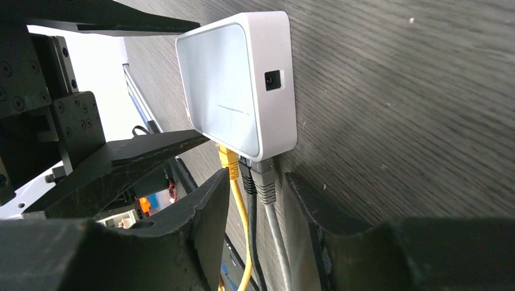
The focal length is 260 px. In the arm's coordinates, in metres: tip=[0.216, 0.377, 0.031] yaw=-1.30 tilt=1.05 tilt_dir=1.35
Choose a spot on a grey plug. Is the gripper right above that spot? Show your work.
Grey plug: pixel (264, 182)
Spot straight below the gripper: (259, 174)
Error right in the picture: about 0.003 m
Error up in the picture: about -0.005 m
Picture right, in the arm's axes = (cos(yaw), sin(yaw)) = (cos(-1.30), sin(-1.30)) = (0.267, -0.964)
Picture up, in the arm's axes = (-sin(yaw), cos(yaw)) = (0.964, 0.267)
Move = error right * picture right + error up * picture up = 0.003 * (0.267, -0.964) + (-0.005) * (0.964, 0.267) = (-0.004, -0.004) m
New position = tip + move = (0.216, 0.377) + (-0.004, -0.004) = (0.212, 0.373) m
Length of the move = sqrt((-0.004)^2 + (-0.004)^2) = 0.006 m
Lined up (within 0.02 m)? 0.006 < 0.02, so yes
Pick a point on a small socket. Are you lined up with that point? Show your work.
Small socket: pixel (273, 80)
Spot straight below the gripper: (259, 174)
Error right in the picture: about 0.010 m
Error up in the picture: about 0.055 m
Picture right, in the arm's axes = (cos(yaw), sin(yaw)) = (cos(-1.30), sin(-1.30)) = (0.267, -0.964)
Picture up, in the arm's axes = (-sin(yaw), cos(yaw)) = (0.964, 0.267)
Move = error right * picture right + error up * picture up = 0.010 * (0.267, -0.964) + 0.055 * (0.964, 0.267) = (0.056, 0.005) m
New position = tip + move = (0.216, 0.377) + (0.056, 0.005) = (0.272, 0.382) m
Length of the move = sqrt(0.056^2 + 0.005^2) = 0.056 m
Lined up (within 0.02 m)? 0.056 >= 0.02, so no
